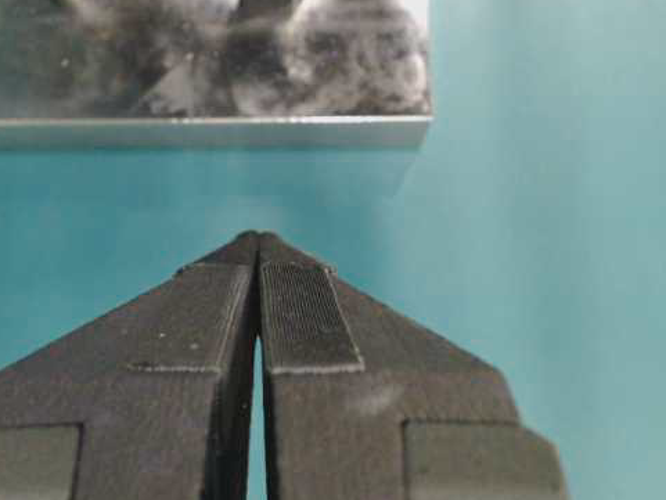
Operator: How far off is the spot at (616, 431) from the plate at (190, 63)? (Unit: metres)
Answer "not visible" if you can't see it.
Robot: 0.172
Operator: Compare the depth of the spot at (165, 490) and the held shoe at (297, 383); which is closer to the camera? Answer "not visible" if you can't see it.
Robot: not visible
